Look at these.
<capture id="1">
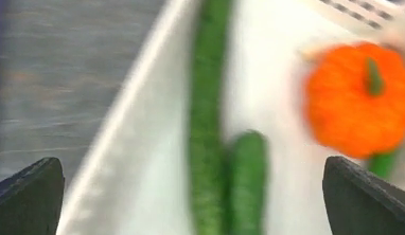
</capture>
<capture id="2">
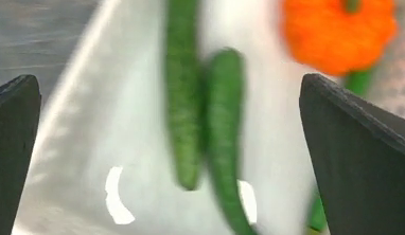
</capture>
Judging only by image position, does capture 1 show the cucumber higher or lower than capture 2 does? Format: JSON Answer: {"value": "lower"}
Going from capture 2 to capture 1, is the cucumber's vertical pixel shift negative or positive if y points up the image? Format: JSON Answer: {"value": "negative"}
